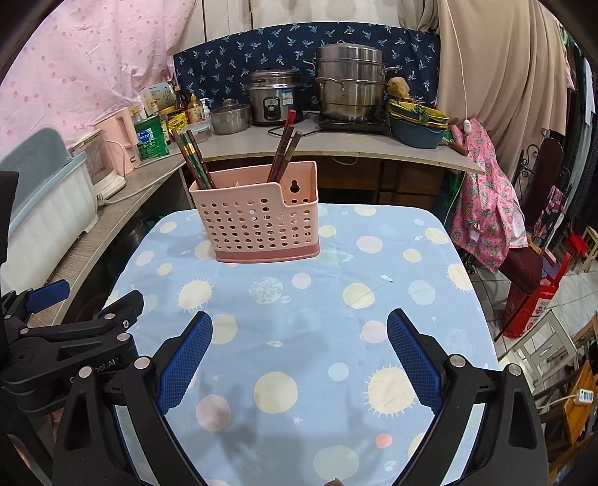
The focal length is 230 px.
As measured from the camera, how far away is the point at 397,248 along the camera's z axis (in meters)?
0.389

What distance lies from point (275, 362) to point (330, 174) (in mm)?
703

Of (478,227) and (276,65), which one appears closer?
(478,227)

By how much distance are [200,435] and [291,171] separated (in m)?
0.389

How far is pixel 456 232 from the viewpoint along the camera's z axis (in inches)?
32.93

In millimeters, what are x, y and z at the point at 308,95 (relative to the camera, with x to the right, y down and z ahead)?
(42, -825, 1031)

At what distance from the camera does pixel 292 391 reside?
0.235 m

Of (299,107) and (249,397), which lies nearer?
(249,397)

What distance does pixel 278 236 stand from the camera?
355mm

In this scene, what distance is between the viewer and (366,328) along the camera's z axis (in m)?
0.289

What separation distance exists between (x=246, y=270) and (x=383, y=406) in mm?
290

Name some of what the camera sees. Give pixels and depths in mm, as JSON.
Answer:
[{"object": "rice cooker", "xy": [274, 97], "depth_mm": 802}, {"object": "counter", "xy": [336, 144], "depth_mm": 709}, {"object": "blue cloth", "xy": [299, 299], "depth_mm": 331}]

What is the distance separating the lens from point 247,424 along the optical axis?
20.6 centimetres

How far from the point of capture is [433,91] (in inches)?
31.00

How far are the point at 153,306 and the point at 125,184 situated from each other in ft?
1.627

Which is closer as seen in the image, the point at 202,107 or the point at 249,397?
the point at 249,397

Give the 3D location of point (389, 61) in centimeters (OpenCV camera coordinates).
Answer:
(44.3, -94.7, 79.7)

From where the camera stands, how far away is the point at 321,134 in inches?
30.85
